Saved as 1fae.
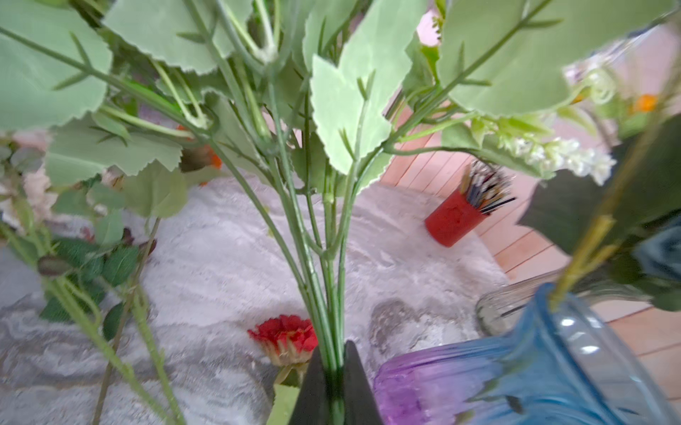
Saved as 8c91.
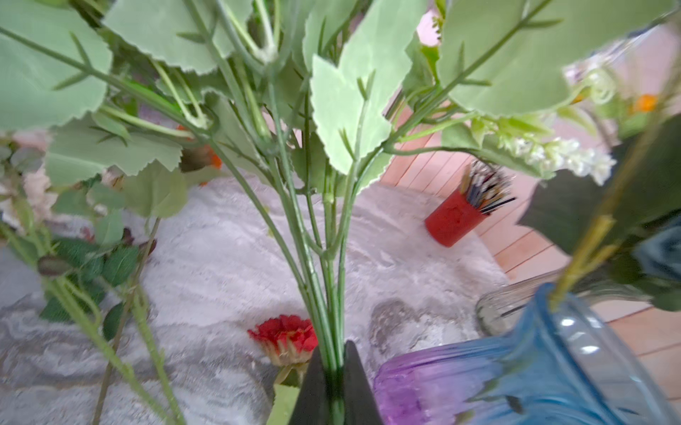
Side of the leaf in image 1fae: right.
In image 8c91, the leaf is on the right.
